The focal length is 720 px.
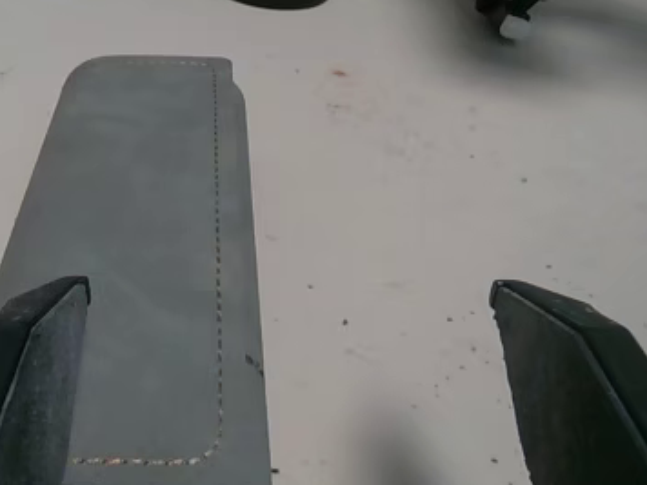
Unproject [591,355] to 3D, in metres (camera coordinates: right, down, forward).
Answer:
(0.033, 0.014, 0.096)

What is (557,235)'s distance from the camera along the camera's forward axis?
230 millimetres

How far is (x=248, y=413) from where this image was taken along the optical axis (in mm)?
129

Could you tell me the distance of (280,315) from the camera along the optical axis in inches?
7.14

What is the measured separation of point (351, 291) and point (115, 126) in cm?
7.7

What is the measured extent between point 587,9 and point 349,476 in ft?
1.113

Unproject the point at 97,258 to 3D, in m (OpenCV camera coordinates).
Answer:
(-0.048, 0.004, 0.146)

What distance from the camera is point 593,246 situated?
22.8 centimetres

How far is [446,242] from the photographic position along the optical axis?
0.713 ft

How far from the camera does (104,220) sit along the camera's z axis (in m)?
0.156

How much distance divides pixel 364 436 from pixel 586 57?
259 millimetres

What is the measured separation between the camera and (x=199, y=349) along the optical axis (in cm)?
13.3

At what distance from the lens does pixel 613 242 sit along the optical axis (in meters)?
0.232

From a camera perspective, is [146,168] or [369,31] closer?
[146,168]

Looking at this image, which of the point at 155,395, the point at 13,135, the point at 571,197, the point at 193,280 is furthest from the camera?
the point at 571,197

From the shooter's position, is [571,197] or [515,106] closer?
[571,197]

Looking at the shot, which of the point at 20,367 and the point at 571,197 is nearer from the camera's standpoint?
the point at 20,367

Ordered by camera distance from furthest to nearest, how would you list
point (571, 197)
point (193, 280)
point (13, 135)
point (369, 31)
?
point (369, 31)
point (571, 197)
point (13, 135)
point (193, 280)

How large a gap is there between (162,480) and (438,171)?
0.533 ft

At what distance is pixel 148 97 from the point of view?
0.654 ft

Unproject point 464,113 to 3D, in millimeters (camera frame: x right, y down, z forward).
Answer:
(54, -50, 286)

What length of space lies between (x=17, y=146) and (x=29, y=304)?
5.38 inches
